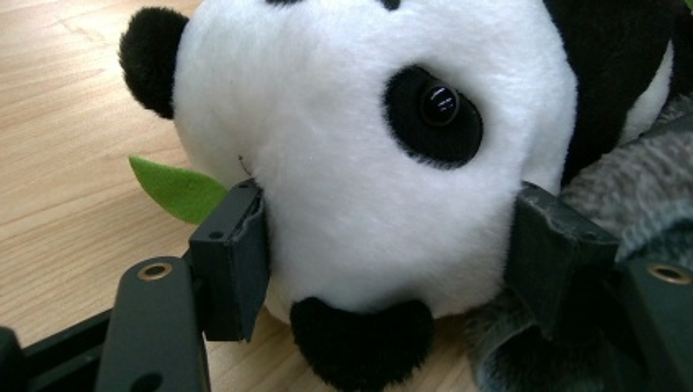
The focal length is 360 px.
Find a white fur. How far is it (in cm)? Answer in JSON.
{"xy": [391, 224], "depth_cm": 7.4}
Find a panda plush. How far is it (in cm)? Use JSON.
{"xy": [388, 106], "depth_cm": 7.1}
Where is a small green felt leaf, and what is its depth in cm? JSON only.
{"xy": [183, 191], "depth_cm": 10.9}
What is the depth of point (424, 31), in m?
0.070
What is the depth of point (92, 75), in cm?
18.4
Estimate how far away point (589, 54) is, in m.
0.087
